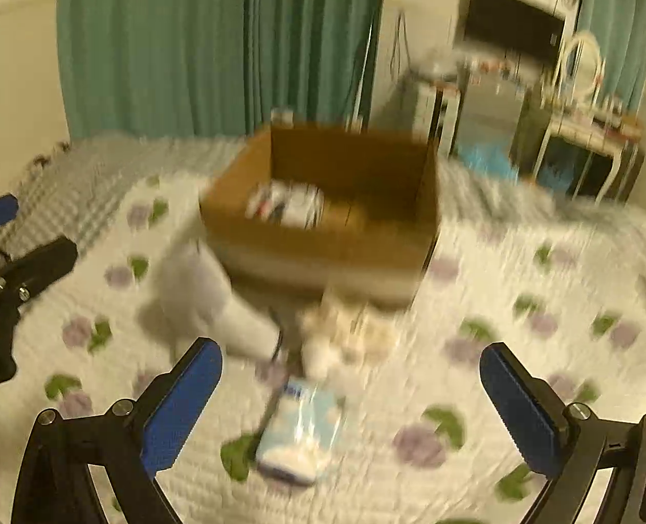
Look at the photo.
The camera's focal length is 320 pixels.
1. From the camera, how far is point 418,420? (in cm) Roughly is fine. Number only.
24
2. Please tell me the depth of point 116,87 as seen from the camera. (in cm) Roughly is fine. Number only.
84
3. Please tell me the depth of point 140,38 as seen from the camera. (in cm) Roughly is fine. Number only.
85
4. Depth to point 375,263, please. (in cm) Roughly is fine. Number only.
27
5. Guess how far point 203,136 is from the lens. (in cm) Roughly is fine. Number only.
159
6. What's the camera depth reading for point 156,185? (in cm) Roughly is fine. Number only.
43
